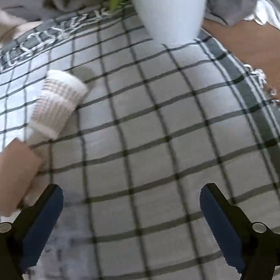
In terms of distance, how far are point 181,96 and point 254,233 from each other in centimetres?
24.3

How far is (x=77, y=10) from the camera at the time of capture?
0.406 metres

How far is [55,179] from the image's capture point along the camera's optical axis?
0.274 m

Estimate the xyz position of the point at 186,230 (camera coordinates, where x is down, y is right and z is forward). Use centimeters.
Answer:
(10.3, 5.3, 21.2)

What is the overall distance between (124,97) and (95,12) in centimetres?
26.8

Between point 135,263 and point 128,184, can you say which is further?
point 128,184

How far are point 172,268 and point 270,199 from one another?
0.459 feet

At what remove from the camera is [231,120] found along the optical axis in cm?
25.6

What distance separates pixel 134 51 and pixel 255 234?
1.167 feet

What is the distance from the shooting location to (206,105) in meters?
0.274

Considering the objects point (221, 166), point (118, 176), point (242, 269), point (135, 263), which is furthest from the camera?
point (118, 176)

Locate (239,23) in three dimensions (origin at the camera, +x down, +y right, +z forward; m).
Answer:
(-0.245, 0.217, 0.346)

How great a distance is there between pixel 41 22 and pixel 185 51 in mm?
378

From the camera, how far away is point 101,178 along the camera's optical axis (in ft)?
0.858

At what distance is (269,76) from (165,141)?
21.3 centimetres

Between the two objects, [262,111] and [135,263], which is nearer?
[135,263]

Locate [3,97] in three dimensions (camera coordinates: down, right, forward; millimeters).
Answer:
(-98, -323, 395)

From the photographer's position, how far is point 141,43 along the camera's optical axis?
362 mm

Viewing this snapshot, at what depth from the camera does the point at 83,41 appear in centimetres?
41.2

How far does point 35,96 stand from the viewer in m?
0.363

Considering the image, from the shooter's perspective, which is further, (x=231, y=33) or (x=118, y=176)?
(x=231, y=33)

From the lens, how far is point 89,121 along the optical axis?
1.004ft

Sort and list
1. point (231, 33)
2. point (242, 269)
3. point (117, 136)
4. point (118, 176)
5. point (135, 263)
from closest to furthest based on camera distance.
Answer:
point (242, 269), point (135, 263), point (118, 176), point (117, 136), point (231, 33)
